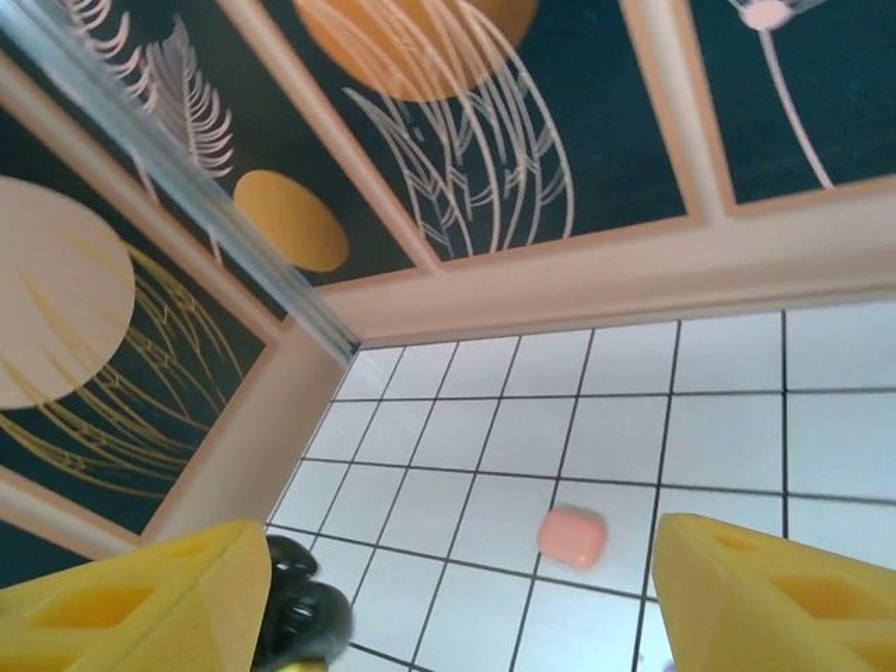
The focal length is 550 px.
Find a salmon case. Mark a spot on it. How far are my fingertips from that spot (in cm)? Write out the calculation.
Where the fingertips would meet: at (459, 545), depth: about 9.3 cm
Salmon case: at (571, 534), depth: about 49.3 cm
Ahead = object depth - fingertip depth = 49.3 - 9.3 = 40.0 cm
Right of the fingertips: about 10.9 cm
Down from the fingertips: about 13.7 cm
Total distance = sqrt(ahead^2 + right^2 + down^2) = sqrt(40.0^2 + 10.9^2 + 13.7^2) = 43.7 cm
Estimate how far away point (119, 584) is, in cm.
7.0
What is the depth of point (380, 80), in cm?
54.3
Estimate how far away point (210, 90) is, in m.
0.628
